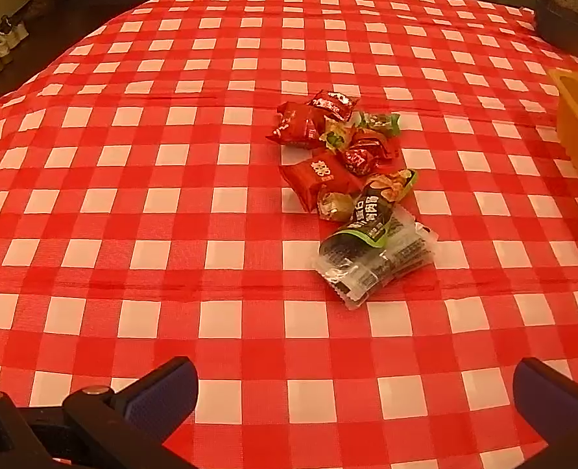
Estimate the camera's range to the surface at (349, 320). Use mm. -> 313 mm
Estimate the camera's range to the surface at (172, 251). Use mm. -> 349 mm
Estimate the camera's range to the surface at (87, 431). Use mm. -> 79 mm
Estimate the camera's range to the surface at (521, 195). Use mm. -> 402 mm
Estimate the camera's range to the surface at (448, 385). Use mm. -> 282 mm
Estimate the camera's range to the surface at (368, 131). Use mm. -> 422 mm
